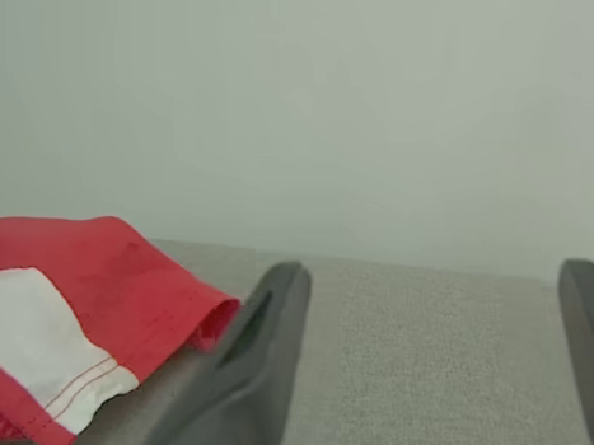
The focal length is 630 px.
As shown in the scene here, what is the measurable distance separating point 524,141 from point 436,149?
0.289 feet

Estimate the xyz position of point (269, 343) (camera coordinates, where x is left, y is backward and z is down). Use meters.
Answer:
(0.004, -0.089, 0.017)

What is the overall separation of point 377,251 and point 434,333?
305 mm

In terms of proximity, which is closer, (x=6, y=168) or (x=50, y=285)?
(x=50, y=285)

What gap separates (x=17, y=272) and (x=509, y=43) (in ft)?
1.479

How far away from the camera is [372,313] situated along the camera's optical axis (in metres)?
0.381

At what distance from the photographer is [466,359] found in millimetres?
338

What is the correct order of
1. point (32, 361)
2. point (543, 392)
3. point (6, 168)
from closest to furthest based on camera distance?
point (32, 361) → point (543, 392) → point (6, 168)

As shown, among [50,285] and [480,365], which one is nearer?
[50,285]

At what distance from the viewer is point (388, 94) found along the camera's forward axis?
592 mm

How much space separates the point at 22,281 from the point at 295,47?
0.370 m

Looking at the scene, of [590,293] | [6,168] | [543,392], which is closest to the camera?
[590,293]

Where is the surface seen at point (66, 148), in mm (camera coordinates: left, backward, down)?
(223, -661, -74)

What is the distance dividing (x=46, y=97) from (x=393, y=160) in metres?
0.337

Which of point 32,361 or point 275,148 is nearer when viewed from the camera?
point 32,361

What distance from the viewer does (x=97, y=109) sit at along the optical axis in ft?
2.102

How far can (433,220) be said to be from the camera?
64.1 centimetres

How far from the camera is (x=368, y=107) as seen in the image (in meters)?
0.600

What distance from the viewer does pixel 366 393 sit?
0.311 meters

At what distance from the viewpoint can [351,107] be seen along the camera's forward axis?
1.978 ft

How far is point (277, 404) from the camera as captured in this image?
0.088m

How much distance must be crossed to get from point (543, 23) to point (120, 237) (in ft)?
1.390

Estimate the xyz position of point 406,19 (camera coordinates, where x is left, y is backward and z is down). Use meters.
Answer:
(-0.098, -0.562, -0.186)
